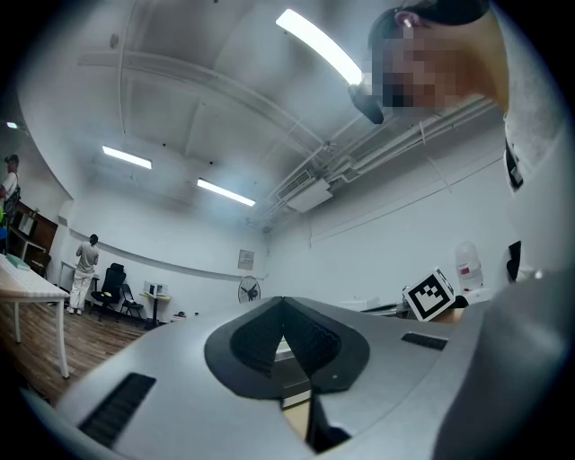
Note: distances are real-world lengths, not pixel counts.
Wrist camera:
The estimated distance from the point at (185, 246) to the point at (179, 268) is 0.56 meters.
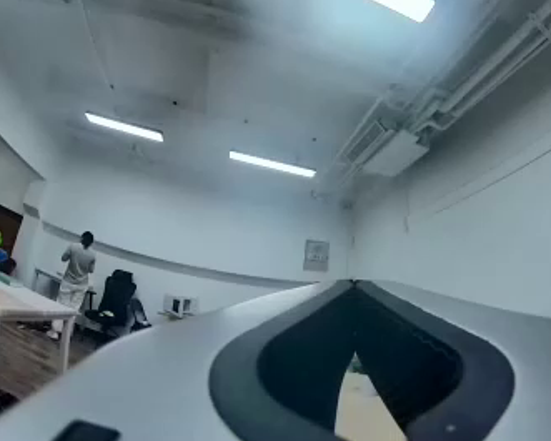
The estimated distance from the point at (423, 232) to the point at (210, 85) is 3.34 meters.
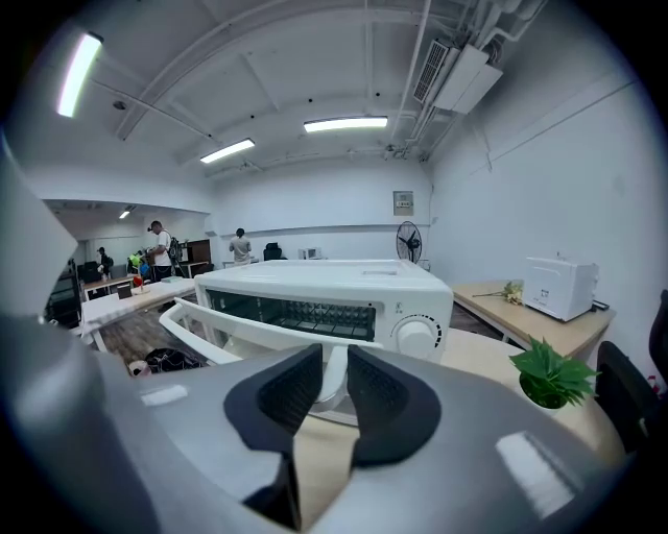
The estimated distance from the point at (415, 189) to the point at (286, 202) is 3.11 meters.
